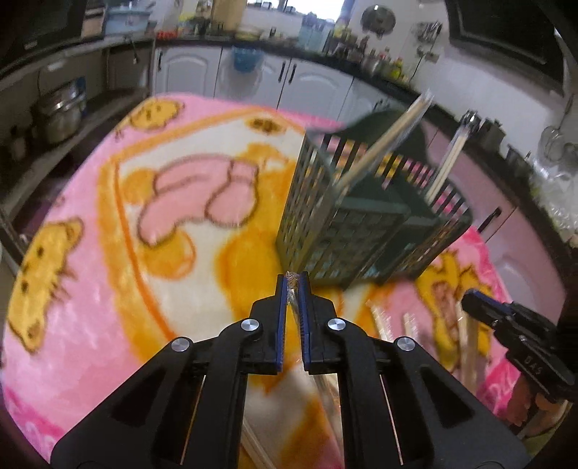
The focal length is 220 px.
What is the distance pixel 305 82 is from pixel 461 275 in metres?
1.305

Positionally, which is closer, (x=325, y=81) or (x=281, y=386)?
(x=281, y=386)

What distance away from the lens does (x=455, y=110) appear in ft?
3.045

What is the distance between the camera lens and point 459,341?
0.191m

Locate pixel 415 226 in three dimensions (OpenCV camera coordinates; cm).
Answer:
(10.0, -0.3, 15.4)

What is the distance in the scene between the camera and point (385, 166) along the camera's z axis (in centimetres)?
19.6

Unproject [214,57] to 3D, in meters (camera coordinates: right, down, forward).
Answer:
(-0.424, -0.992, 0.945)

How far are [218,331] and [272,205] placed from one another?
16.0 centimetres

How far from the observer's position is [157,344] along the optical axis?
130 millimetres

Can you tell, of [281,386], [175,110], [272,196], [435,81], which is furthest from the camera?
[435,81]

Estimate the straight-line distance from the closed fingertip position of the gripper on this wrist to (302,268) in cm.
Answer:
4.0

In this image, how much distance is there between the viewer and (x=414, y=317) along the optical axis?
0.674 ft

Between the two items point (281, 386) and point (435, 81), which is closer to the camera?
point (281, 386)

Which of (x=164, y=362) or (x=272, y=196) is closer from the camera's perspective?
(x=164, y=362)

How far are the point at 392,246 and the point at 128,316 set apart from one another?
0.239 meters

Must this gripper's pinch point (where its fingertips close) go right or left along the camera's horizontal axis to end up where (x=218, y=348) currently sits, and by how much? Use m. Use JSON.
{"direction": "left", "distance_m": 0.023}

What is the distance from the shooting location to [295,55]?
0.999 m

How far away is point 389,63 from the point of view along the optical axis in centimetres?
115.0

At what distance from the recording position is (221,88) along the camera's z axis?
1.105 metres

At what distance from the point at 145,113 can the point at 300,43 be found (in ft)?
5.104

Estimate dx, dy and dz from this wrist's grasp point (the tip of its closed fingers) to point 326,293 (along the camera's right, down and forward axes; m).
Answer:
(0.035, 0.025, 0.071)

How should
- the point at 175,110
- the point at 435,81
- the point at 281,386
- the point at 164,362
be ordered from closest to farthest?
the point at 164,362, the point at 281,386, the point at 175,110, the point at 435,81

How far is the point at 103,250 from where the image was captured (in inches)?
6.36

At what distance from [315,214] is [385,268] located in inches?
4.58

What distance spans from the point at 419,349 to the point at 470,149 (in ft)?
2.195

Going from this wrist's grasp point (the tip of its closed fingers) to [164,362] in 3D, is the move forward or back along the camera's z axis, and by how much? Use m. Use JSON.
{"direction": "back", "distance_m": 0.076}

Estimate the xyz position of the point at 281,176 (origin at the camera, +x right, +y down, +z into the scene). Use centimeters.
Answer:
(-0.9, -7.6, 31.4)
